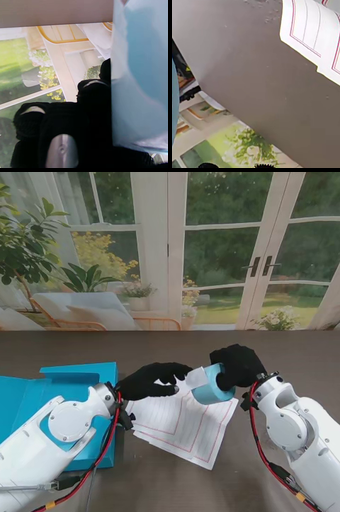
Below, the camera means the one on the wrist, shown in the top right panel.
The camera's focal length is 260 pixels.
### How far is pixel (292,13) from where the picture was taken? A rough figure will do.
13 in

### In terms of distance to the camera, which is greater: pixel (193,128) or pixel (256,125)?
pixel (193,128)

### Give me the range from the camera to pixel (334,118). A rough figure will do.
15 in

